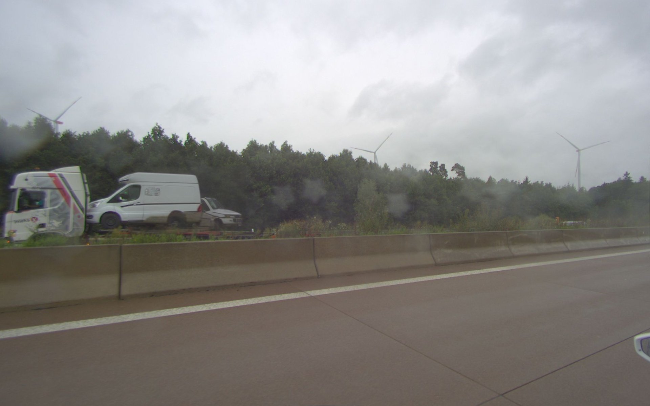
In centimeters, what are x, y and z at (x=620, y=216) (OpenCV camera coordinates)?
(1667, 61, 1899)

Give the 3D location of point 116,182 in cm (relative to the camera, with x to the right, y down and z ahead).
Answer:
(-954, -100, 1505)

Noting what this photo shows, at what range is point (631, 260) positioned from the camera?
984 cm

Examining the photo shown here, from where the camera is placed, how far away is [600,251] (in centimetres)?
1173

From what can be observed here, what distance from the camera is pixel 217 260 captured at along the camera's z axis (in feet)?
19.9

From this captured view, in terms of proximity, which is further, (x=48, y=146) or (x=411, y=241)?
(x=48, y=146)

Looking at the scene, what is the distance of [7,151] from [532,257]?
178 feet

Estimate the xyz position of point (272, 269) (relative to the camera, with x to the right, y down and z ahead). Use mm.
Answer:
(-1075, 1194, 6477)

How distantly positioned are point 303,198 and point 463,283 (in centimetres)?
5228

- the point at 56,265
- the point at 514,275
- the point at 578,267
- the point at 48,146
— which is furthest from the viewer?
the point at 48,146

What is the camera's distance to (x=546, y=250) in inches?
457

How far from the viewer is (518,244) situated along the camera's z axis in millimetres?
10918

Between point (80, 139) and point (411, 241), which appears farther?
point (80, 139)

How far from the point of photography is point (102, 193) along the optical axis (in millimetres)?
14775

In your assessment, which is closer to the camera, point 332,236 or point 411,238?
point 332,236

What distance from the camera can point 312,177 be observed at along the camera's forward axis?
60112mm

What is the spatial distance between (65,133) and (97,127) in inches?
162

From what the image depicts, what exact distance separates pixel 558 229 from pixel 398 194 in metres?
61.0

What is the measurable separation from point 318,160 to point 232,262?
197 feet

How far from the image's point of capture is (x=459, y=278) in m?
6.86

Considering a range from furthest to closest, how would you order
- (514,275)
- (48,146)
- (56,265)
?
(48,146) > (514,275) > (56,265)

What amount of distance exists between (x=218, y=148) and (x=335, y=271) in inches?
1953

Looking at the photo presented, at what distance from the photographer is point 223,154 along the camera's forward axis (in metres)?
53.3
